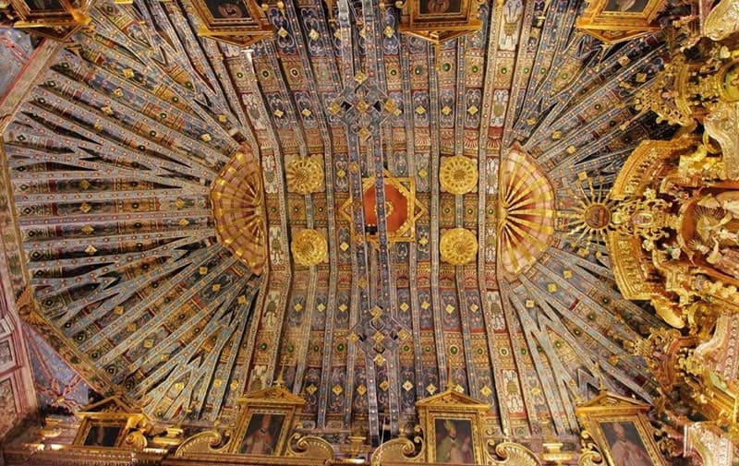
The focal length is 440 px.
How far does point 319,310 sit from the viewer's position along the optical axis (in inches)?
461

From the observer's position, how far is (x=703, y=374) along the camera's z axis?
882 cm

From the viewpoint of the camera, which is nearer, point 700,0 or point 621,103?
point 700,0

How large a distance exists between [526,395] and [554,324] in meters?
1.95

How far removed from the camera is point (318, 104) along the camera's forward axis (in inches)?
427

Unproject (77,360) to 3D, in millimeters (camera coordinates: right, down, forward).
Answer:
(-7190, 3135, 10750)

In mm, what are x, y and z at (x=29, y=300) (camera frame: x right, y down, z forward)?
(-8164, 1617, 10484)

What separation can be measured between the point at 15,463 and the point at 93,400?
179cm

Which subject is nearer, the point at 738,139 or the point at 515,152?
the point at 738,139

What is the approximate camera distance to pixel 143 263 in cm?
1170

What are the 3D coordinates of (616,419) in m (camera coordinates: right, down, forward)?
(5.62, 4.25, 9.95)

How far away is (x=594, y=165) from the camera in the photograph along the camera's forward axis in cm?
1061

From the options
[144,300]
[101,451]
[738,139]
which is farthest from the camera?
[144,300]

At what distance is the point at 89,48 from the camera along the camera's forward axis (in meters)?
9.60

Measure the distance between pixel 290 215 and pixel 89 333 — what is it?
5.82m

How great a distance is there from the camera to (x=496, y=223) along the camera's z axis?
38.2 ft

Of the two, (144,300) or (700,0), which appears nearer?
(700,0)

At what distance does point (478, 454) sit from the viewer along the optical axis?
9.49 meters

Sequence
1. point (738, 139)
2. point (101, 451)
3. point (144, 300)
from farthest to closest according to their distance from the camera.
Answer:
point (144, 300), point (101, 451), point (738, 139)

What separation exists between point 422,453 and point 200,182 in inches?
341

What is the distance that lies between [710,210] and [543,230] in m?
3.55

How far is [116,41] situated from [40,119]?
268 cm

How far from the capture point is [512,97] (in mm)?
10297
